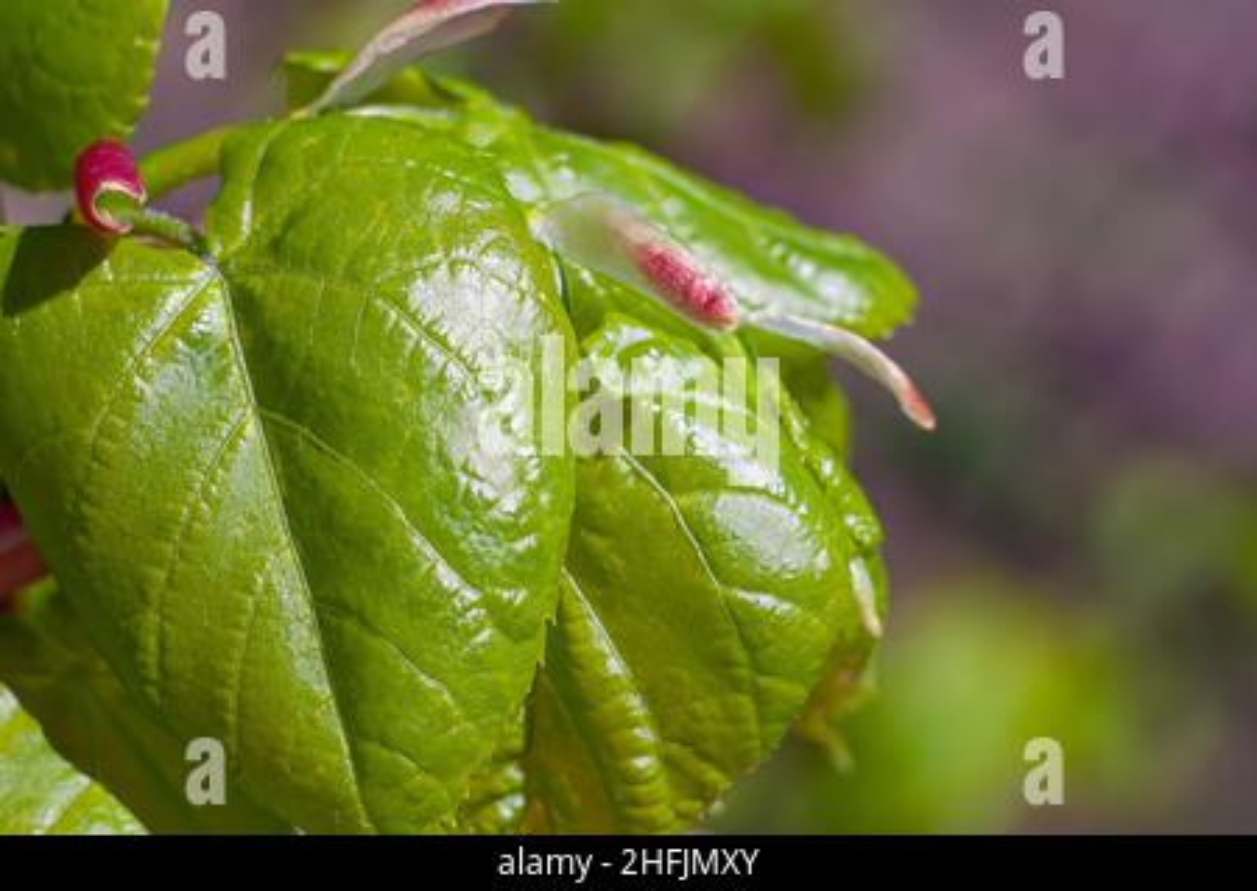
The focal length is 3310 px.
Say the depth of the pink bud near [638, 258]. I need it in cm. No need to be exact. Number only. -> 23
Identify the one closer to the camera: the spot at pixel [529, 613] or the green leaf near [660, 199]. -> spot at pixel [529, 613]
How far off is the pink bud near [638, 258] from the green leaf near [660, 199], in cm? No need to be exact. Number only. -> 2
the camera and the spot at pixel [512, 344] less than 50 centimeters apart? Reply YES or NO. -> YES
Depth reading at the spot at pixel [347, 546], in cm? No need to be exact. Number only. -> 22
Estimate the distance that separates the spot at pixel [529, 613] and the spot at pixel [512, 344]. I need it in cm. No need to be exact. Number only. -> 2
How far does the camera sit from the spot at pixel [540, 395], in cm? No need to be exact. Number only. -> 22
